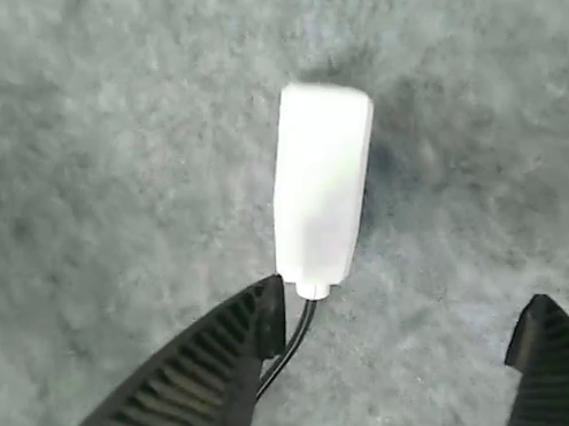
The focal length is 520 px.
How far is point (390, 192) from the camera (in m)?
0.153
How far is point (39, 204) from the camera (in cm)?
16.6
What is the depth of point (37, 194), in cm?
16.5
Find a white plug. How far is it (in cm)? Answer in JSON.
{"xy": [324, 131], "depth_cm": 12.3}
